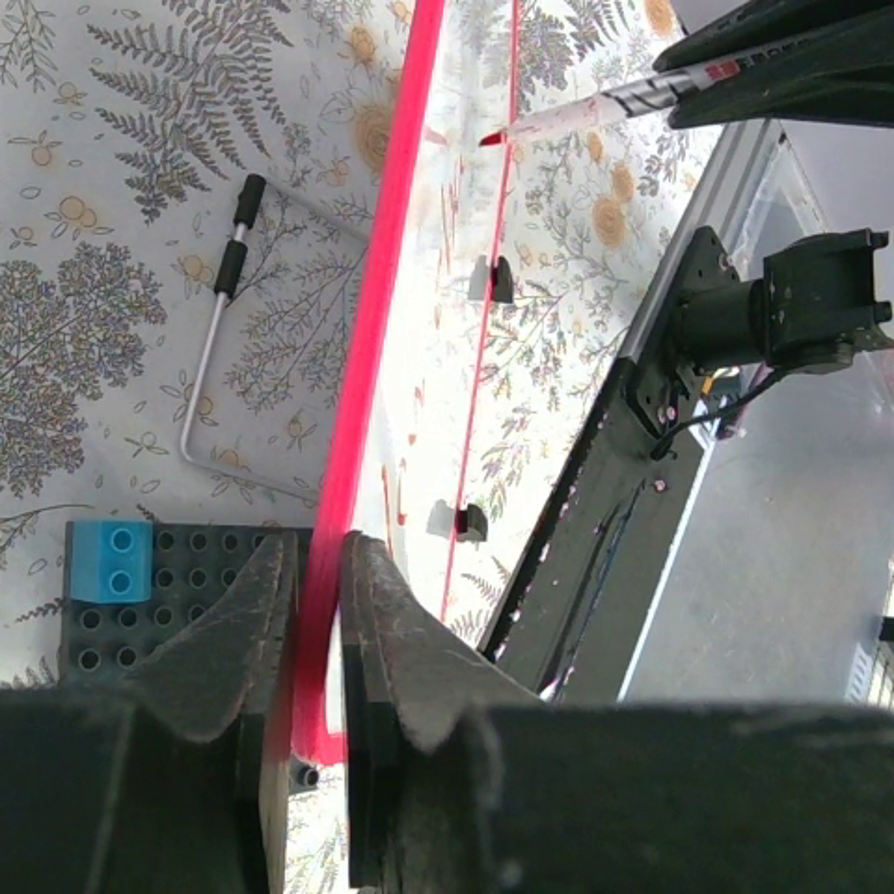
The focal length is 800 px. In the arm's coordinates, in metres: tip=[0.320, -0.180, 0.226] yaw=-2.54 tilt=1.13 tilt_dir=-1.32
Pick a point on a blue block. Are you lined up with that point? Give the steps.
Blue block: at (107, 544)
Where the gripper would land if it went straight down: (14, 561)
Error right in the image ≈ 0.028 m
Error up in the image ≈ 0.007 m
Image right, in the arm's axes = (cos(yaw), sin(yaw)) = (cos(-2.54), sin(-2.54)) = (-0.824, -0.566)
Image up, in the arm's axes = (-sin(yaw), cos(yaw)) = (0.566, -0.824)
Move = error right × image right + error up × image up = 0.028 × (-0.824, -0.566) + 0.007 × (0.566, -0.824) = (-0.019, -0.022) m
New position = tip + move = (0.320, -0.180) + (-0.019, -0.022) = (0.301, -0.202) m
Length of the move = √((-0.019)² + (-0.022)²) = 0.029 m
Lined up (within 0.02 m)? 0.029 ≥ 0.02, so no
